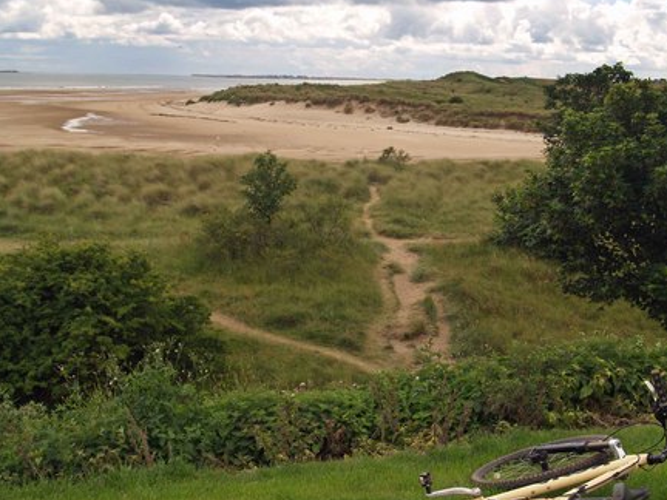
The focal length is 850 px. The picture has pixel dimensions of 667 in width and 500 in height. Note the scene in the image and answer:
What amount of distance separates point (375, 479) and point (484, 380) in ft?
6.45

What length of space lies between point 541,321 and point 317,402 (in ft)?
35.6

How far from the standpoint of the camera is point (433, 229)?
25.8 meters

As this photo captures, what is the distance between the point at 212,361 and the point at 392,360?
390 cm

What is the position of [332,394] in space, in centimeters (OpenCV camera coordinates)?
(-1, 142, 835)

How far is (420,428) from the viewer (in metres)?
7.82

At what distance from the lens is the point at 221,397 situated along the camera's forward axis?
28.3 feet

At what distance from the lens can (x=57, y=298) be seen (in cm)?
1310

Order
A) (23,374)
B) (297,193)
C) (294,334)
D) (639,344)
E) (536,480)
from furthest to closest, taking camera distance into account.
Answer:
(297,193)
(294,334)
(23,374)
(639,344)
(536,480)

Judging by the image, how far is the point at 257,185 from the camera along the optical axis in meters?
22.3

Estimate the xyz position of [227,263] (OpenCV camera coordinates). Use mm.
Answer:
(-2555, 318, 20719)

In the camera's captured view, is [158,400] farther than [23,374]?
No

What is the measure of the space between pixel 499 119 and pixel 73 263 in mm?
59161

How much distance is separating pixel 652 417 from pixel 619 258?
5909mm

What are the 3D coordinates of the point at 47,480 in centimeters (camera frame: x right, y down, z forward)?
(-220, 177, 662)

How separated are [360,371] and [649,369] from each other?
7.52 meters

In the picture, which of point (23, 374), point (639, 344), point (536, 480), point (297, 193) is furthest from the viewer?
point (297, 193)

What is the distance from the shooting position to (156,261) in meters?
20.7

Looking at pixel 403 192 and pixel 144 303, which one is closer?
pixel 144 303

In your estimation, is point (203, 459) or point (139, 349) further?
point (139, 349)

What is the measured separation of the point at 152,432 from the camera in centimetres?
733

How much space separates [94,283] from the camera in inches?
524

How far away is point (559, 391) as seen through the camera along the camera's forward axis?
26.2 feet
